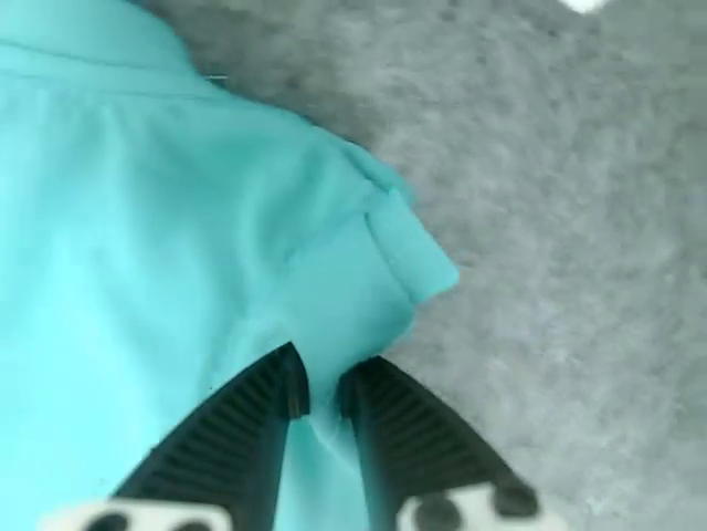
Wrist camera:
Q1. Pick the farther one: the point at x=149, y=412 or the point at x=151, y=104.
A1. I'd go with the point at x=149, y=412.

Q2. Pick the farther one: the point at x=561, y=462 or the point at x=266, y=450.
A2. I'd go with the point at x=561, y=462.

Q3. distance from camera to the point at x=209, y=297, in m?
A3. The depth is 0.159 m.

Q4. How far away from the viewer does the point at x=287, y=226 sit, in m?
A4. Its depth is about 0.149 m.

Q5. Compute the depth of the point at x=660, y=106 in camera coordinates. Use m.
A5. Maybe 0.157 m.

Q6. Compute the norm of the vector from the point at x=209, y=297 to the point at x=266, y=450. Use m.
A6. About 0.074 m apart.

